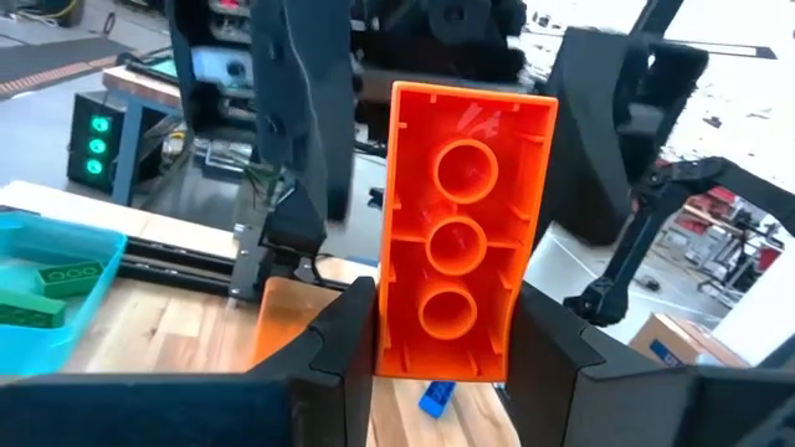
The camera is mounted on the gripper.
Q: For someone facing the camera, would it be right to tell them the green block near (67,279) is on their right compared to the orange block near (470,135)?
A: Yes
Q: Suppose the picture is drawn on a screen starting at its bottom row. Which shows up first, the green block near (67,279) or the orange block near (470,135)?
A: The green block
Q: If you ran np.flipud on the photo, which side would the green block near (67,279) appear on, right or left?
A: Left
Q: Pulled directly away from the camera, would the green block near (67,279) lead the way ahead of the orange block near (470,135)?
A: Yes
